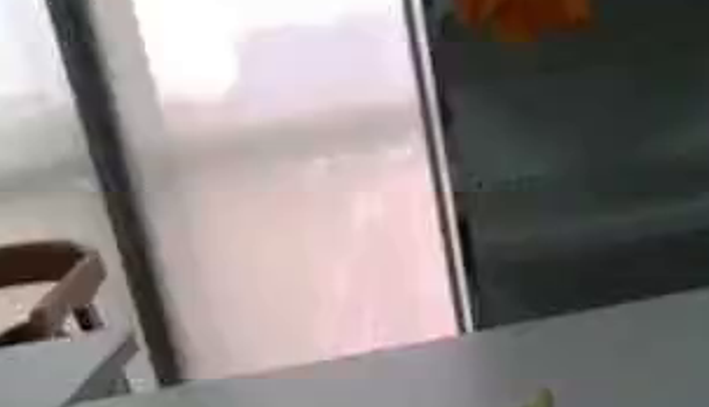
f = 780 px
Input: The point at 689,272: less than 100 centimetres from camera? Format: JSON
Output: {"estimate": false}
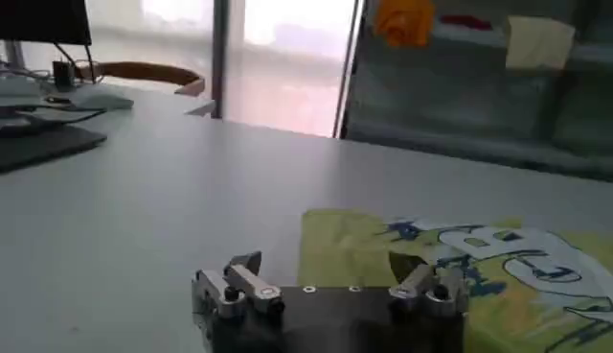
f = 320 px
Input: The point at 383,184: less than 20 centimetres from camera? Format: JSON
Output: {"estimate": false}
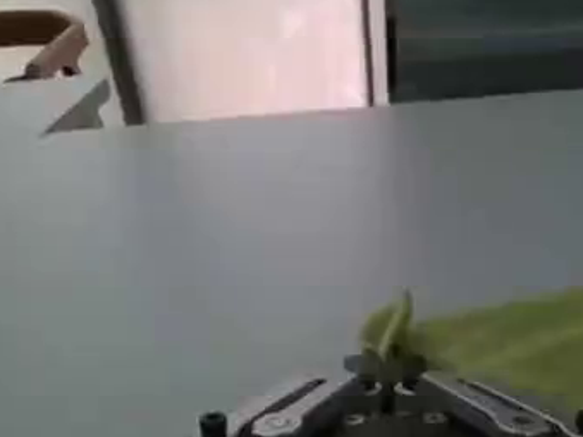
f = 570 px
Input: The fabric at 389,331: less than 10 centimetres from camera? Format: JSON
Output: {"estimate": false}
